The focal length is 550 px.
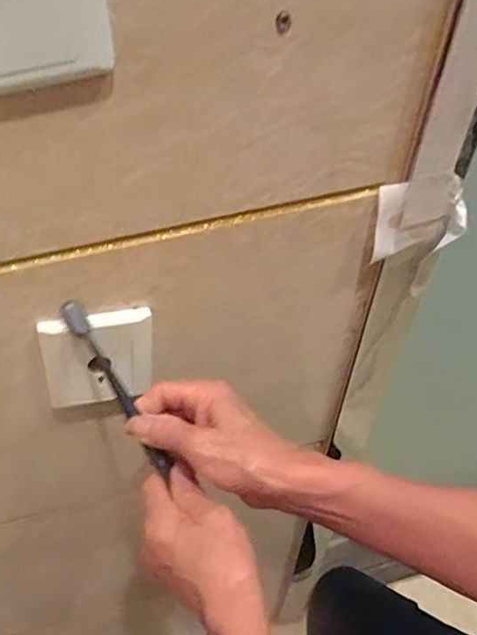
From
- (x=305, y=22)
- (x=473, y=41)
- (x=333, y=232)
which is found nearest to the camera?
(x=305, y=22)

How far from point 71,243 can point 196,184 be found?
0.280ft

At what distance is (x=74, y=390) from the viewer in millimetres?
415

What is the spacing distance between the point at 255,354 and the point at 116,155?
0.669 feet

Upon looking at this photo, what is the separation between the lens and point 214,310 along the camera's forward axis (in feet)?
1.423

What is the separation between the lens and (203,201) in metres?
0.374

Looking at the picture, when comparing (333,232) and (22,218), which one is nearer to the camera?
(22,218)

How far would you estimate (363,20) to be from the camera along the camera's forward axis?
0.349 meters

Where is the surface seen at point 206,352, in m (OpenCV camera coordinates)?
(-0.028, 0.032, 0.451)

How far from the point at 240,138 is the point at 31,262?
146 mm

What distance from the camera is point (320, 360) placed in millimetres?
507

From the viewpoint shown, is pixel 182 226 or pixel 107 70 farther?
pixel 182 226

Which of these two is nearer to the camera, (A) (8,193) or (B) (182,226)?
(A) (8,193)

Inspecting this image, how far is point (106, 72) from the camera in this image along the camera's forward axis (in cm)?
30.5

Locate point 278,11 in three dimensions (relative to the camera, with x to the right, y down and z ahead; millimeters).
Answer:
(16, -148, 329)

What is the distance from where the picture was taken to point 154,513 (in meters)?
0.331

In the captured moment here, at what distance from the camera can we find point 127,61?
311 millimetres

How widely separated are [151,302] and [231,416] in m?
0.108

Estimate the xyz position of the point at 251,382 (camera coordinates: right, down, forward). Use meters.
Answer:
(0.009, 0.060, 0.489)

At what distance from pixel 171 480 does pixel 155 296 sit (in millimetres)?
132

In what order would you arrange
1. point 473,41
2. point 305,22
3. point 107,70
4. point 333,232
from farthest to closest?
point 333,232 > point 473,41 > point 305,22 > point 107,70

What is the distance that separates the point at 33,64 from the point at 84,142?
4.8 cm

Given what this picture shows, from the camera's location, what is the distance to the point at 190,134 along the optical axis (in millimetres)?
346
